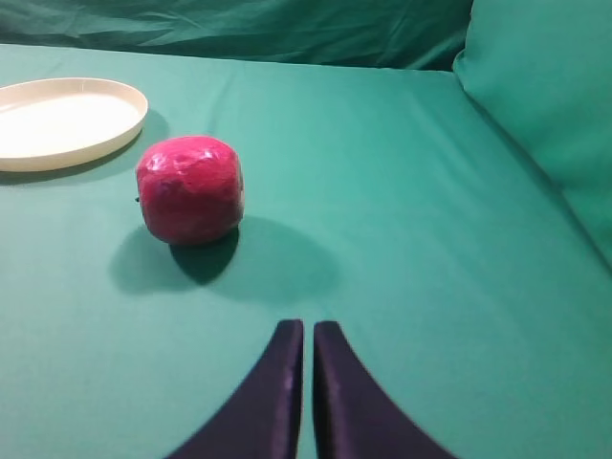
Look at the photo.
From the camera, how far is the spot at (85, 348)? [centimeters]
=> about 29.2 cm
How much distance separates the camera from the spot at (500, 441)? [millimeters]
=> about 254 mm
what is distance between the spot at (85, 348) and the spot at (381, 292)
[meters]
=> about 0.200 m
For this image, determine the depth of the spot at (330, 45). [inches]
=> about 29.6 in
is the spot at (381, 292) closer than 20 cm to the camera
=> no
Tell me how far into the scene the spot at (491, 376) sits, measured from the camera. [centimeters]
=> about 28.8 cm
